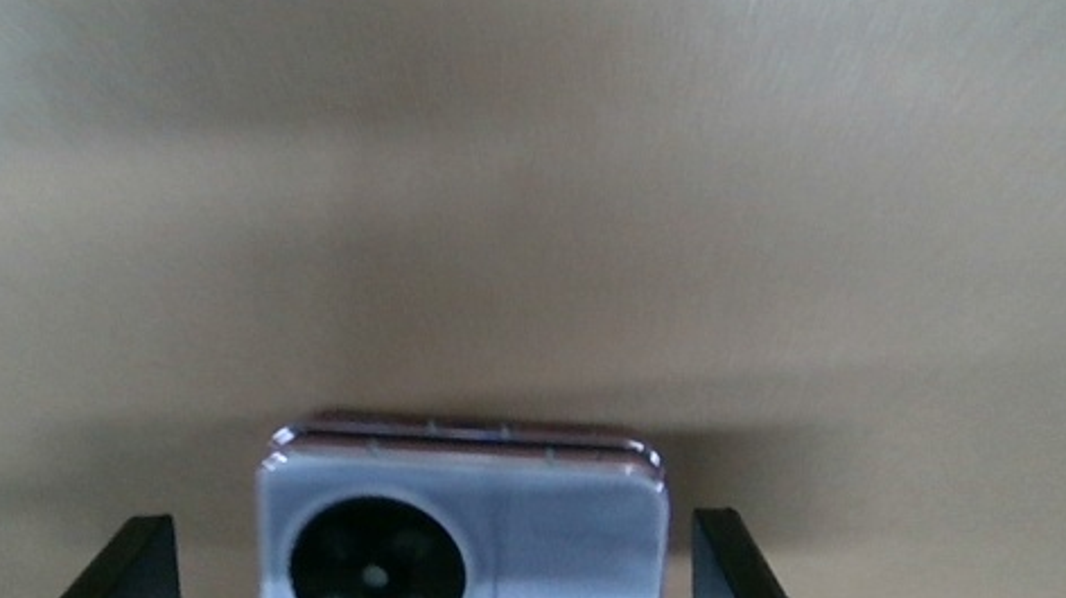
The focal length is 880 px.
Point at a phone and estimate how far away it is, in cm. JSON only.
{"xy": [455, 569], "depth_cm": 15.2}
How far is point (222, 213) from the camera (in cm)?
15.5
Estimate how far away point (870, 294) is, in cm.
15.2
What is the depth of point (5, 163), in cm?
15.5
